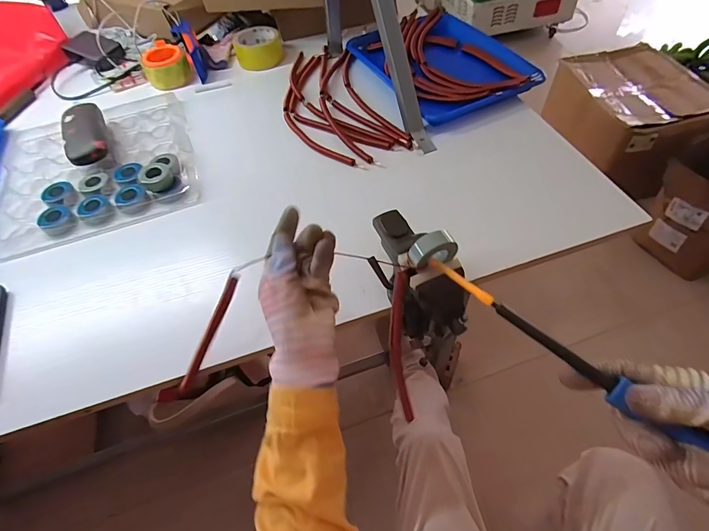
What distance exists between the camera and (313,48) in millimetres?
832

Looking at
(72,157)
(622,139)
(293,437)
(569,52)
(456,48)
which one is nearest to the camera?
(293,437)

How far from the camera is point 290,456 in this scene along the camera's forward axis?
330 mm

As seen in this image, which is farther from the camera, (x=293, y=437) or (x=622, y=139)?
(x=622, y=139)

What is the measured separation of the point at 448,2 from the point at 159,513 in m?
2.595

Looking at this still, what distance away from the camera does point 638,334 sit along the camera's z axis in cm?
137.2

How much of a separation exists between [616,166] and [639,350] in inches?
25.05

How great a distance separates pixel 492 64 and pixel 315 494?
767 millimetres

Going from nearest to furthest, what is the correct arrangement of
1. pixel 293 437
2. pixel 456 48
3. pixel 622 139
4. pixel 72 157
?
pixel 293 437
pixel 72 157
pixel 456 48
pixel 622 139

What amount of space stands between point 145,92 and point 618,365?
870 millimetres

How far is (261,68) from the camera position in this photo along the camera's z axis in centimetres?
82.8

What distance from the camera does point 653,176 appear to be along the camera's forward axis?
1.181 metres

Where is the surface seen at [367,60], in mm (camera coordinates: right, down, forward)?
(25, -405, 783)

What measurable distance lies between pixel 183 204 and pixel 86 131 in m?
0.222

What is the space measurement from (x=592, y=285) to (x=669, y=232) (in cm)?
28.7

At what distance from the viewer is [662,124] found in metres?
1.212

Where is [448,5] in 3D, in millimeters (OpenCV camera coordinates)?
(516, -1424, 2176)

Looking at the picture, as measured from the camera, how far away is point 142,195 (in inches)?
23.59

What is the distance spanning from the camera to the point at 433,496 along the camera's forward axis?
1.694 ft

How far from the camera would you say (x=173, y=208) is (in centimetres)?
59.2

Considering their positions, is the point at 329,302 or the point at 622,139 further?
the point at 622,139

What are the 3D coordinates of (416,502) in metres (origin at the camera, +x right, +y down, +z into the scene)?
(0.083, 0.315, 0.526)

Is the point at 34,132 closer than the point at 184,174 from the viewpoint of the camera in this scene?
No
